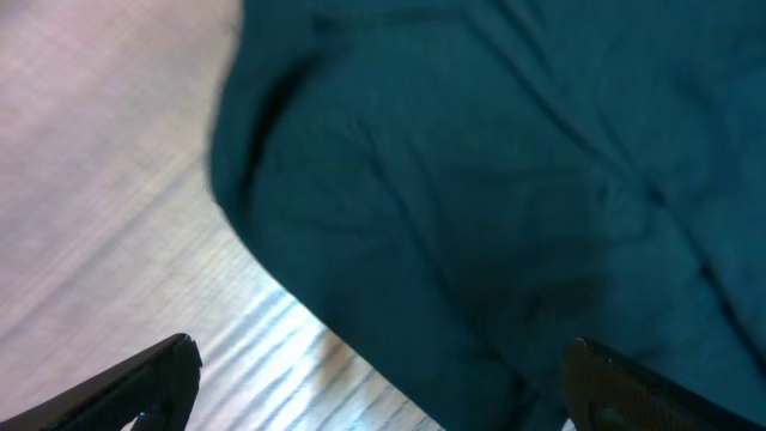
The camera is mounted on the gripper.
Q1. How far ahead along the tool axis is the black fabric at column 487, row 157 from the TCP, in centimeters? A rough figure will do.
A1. 11 cm

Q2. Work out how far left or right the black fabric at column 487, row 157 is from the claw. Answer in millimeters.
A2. Right: 52 mm

